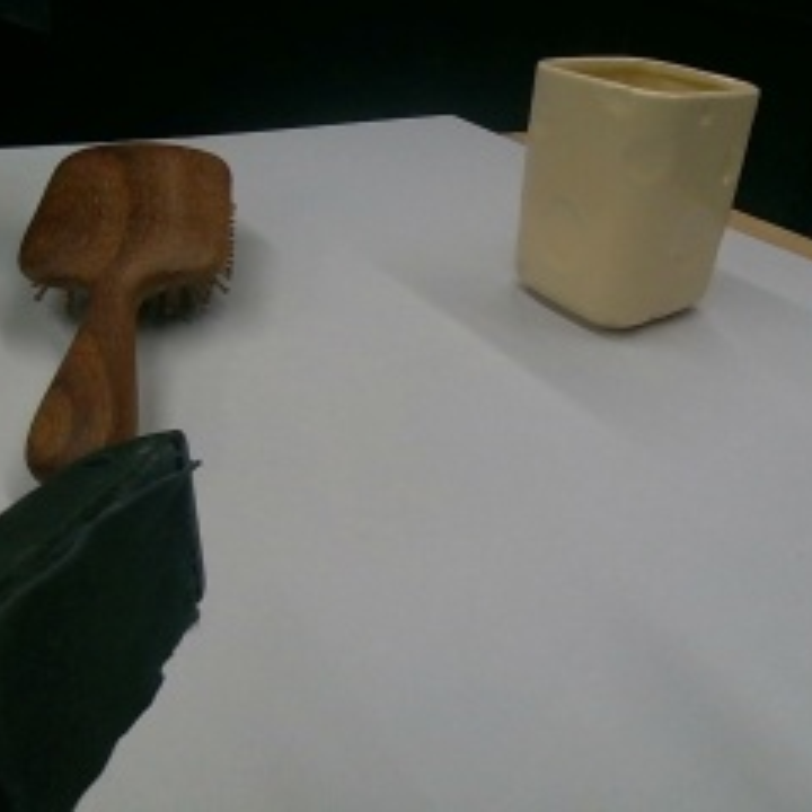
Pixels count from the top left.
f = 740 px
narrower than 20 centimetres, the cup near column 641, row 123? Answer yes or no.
Yes.
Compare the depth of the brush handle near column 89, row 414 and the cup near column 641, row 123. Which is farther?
The cup is deeper.
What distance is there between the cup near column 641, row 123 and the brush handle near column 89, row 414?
The distance is about 9.0 inches.
